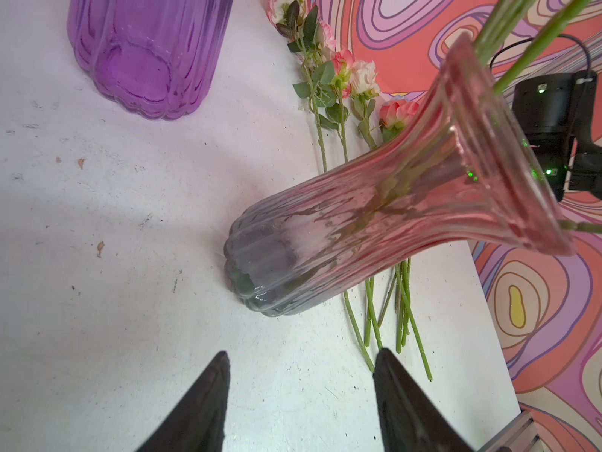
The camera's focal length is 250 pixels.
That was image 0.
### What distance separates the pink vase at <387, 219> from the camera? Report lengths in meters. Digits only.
0.134

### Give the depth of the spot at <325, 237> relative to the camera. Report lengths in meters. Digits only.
0.160

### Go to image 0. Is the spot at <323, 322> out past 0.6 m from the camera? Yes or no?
no

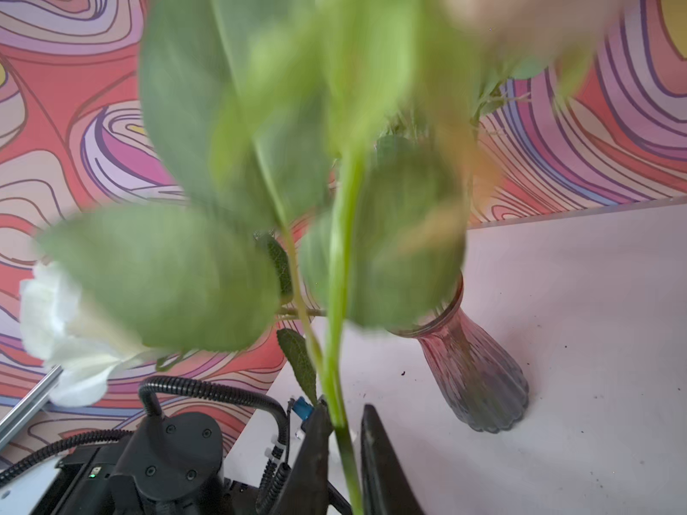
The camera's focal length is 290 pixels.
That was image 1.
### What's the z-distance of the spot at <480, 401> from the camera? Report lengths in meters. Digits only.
0.337

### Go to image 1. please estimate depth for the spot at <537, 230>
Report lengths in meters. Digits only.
0.550

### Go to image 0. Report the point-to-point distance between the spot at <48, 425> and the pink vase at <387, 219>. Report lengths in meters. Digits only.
0.215

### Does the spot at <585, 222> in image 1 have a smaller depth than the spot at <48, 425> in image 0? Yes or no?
no

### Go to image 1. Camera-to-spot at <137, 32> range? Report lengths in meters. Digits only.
0.647

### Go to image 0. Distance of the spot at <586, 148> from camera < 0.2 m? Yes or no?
no

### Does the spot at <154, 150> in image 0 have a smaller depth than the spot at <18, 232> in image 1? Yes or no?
yes

